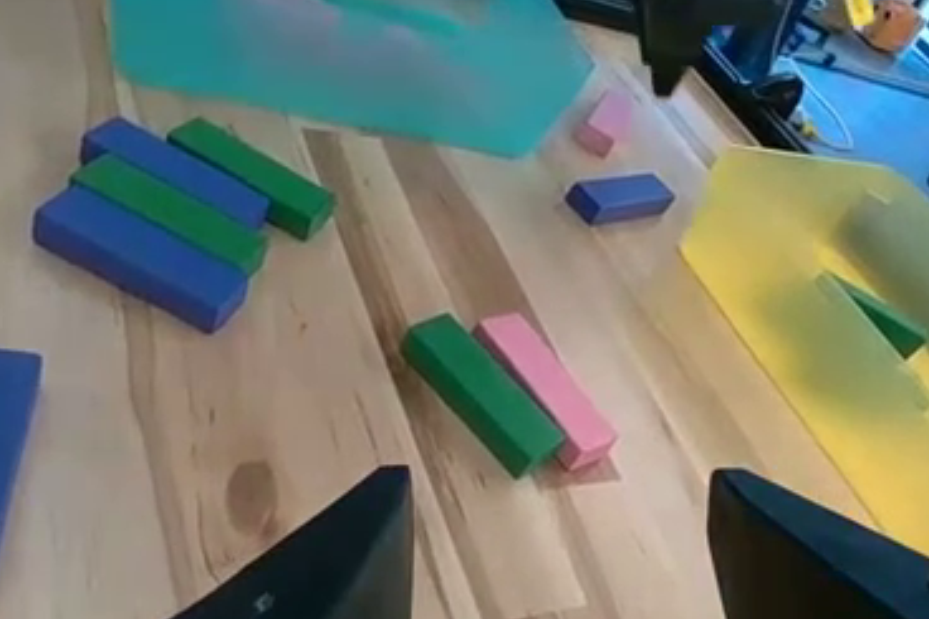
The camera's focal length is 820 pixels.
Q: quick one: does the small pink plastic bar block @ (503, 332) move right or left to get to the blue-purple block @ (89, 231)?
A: Left
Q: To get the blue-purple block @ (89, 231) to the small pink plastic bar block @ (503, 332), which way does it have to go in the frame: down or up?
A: Down
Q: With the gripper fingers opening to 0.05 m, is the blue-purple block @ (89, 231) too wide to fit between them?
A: No
